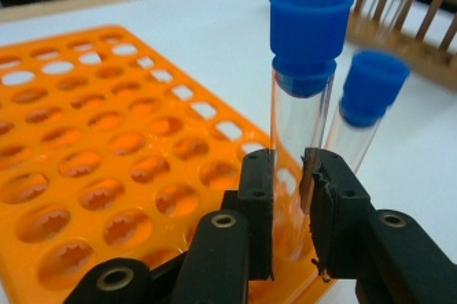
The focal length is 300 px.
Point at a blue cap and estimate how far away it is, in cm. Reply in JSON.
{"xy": [378, 71], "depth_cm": 7.4}
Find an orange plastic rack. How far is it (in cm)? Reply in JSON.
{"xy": [109, 145], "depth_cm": 14.5}
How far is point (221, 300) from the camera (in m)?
0.05
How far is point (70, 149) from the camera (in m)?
0.14
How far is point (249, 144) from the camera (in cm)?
15.9
